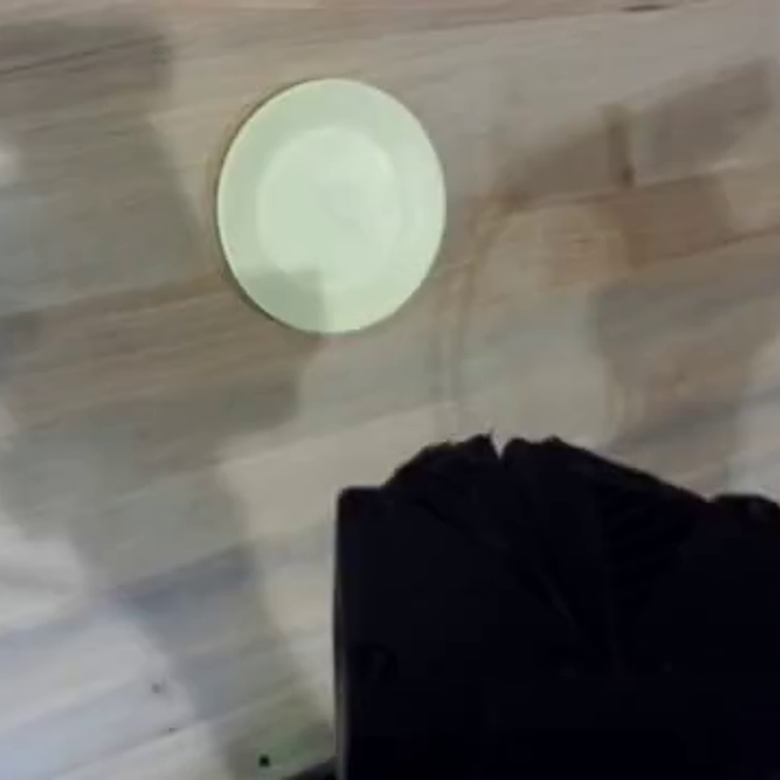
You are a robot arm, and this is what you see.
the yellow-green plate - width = 11 cm
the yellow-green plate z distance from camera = 37 cm
